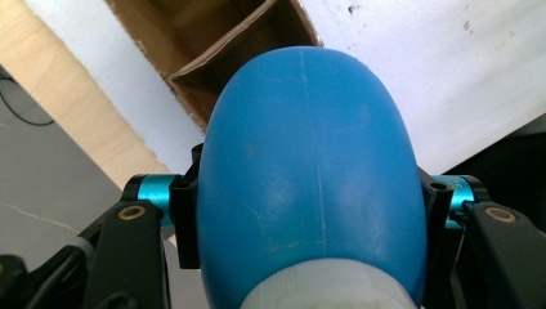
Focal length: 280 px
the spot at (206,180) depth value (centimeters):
7.6
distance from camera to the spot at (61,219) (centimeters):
118.8
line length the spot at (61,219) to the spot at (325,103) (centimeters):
147.4
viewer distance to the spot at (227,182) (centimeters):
7.2
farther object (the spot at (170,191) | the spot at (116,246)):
spot at (170,191)
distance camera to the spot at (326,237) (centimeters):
6.3
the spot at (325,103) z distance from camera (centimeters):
7.7
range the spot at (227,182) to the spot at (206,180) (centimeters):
0.8
